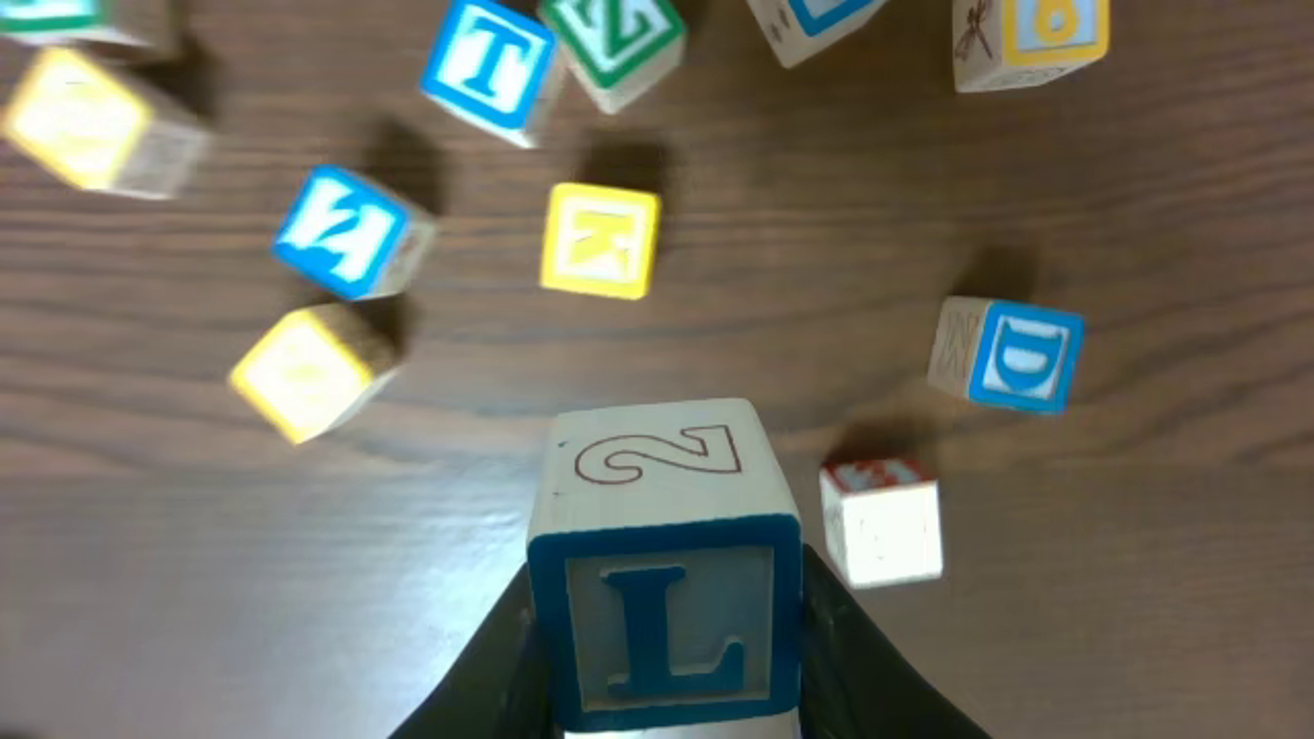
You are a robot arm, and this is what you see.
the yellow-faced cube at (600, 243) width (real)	3.0 centimetres.
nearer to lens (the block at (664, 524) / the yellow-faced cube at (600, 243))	The block.
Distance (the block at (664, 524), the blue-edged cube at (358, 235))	15.1 centimetres.
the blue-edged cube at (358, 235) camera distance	18.7 centimetres.
